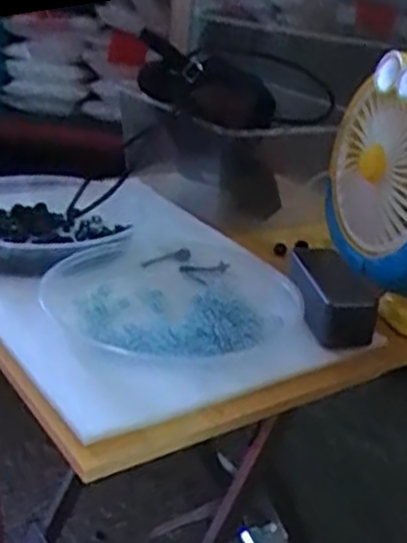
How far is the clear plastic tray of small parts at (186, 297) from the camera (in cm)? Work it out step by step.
Edges: (40, 290), (302, 309)
Real size: about 26.9 cm
Size in pixels = sqrt((302 - 40)^2 + (309 - 290)^2) = 263 px
Focal length: about 740 px
Depth = focal length * real size / size in pixels = 740 * 26.9 / 263 = 75.7 cm
